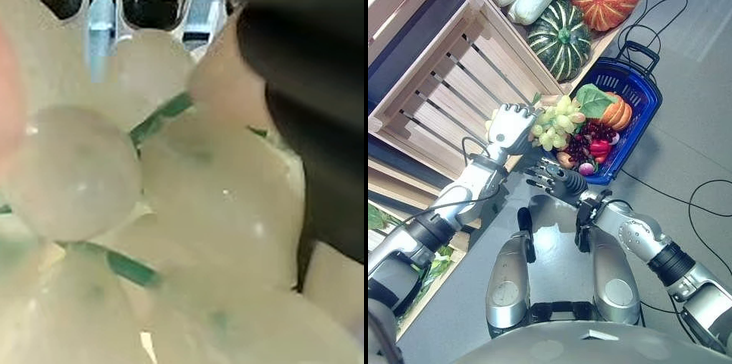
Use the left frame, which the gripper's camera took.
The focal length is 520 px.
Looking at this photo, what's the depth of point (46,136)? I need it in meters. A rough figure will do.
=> Roughly 0.09 m
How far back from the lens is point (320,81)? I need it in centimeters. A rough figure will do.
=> Roughly 6 cm
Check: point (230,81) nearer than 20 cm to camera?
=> Yes
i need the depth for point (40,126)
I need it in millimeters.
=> Roughly 86 mm
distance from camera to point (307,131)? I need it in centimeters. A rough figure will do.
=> Roughly 7 cm
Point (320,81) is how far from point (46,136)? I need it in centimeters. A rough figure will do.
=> Roughly 4 cm
